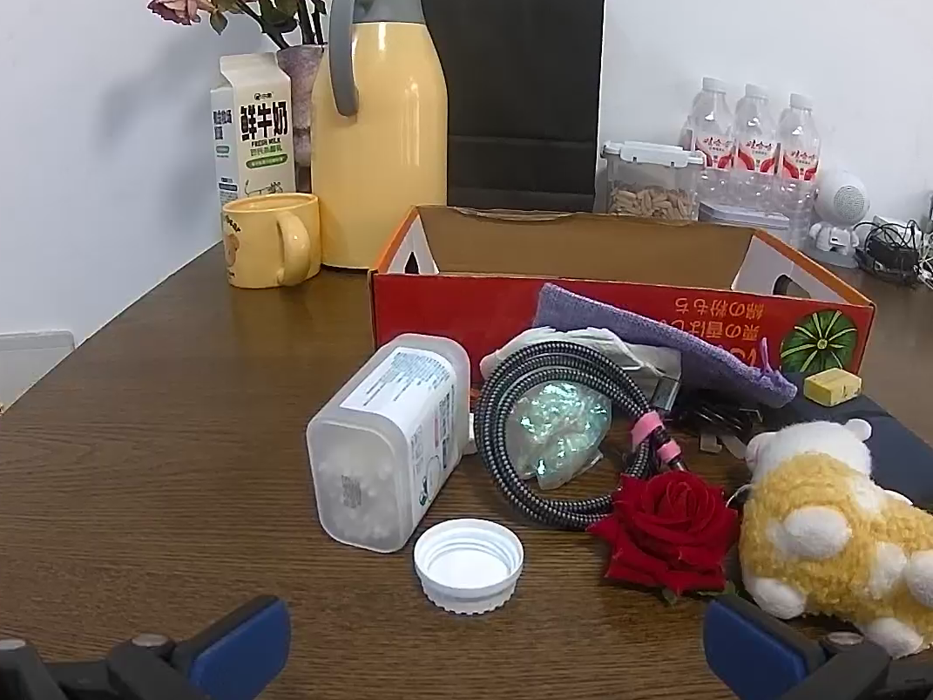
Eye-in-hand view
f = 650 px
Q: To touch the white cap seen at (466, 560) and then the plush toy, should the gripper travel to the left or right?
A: right
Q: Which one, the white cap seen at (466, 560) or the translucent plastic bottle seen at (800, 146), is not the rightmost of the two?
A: the white cap
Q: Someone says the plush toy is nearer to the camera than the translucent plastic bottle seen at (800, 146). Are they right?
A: yes
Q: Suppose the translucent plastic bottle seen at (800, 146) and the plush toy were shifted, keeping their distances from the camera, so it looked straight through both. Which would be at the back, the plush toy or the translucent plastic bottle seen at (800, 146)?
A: the translucent plastic bottle
